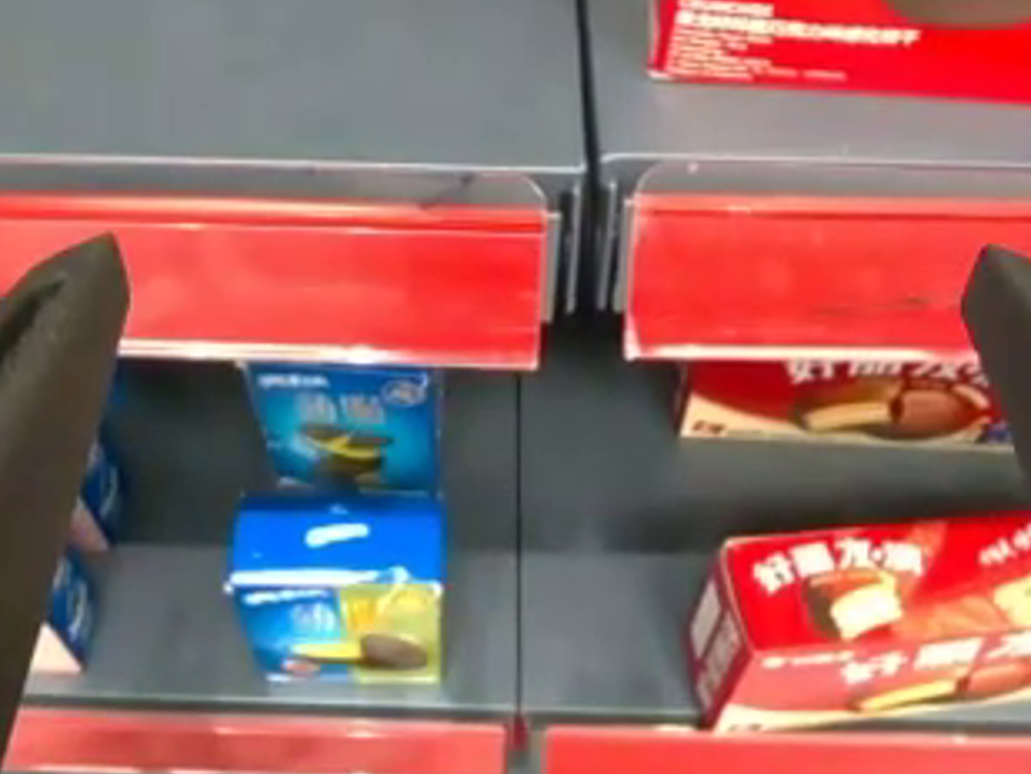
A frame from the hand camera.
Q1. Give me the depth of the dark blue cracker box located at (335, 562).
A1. Approximately 48.7 centimetres

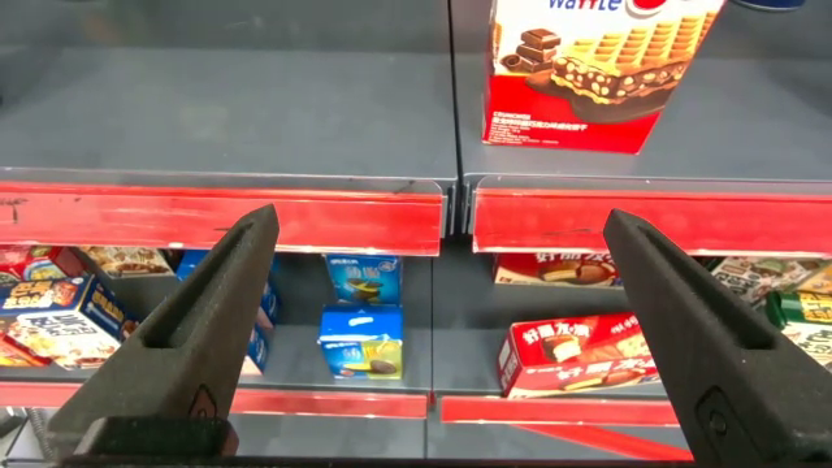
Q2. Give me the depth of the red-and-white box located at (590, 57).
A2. Approximately 21.2 centimetres

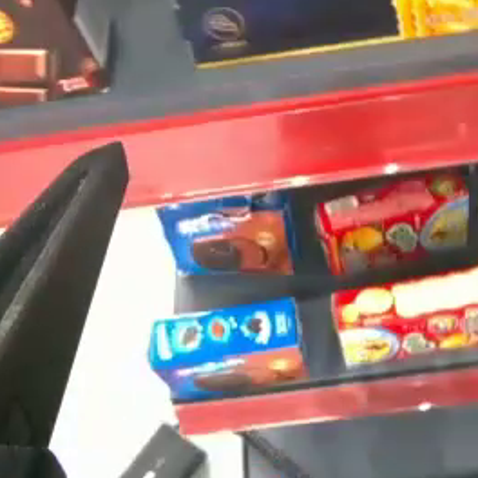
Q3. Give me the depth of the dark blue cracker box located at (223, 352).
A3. Approximately 51.9 centimetres

